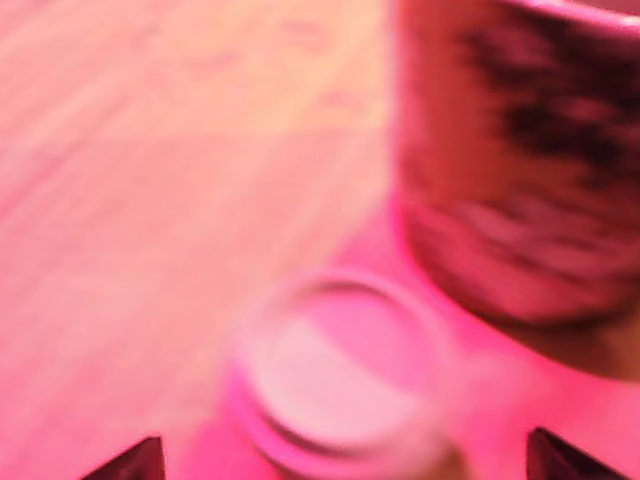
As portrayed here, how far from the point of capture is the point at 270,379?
0.366 ft

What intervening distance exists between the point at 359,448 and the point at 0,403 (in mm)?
86

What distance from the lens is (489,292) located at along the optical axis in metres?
0.161

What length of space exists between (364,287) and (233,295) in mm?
58

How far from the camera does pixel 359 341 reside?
11.6 cm

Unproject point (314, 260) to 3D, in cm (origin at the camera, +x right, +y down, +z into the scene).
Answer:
(-0.1, 0.5, 18.0)

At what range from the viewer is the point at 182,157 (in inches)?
7.92

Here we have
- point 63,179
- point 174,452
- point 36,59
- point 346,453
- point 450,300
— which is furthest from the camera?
point 36,59

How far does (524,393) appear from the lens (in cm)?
15.7

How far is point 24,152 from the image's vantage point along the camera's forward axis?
0.660 ft

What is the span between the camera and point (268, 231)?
18.5 cm

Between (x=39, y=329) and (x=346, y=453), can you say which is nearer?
(x=346, y=453)

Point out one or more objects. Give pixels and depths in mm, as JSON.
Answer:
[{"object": "coffee cup", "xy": [612, 81], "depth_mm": 111}, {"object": "pale beige coffee capsule", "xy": [347, 398], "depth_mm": 110}, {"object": "wooden table", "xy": [21, 164], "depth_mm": 198}]

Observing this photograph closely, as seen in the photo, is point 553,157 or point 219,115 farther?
point 219,115

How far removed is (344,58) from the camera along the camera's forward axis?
22.9 centimetres

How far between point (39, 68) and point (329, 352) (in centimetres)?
15.2

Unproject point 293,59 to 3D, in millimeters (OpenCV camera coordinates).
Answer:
(-8, -53, 228)

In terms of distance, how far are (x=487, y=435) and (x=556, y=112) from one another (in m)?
0.067
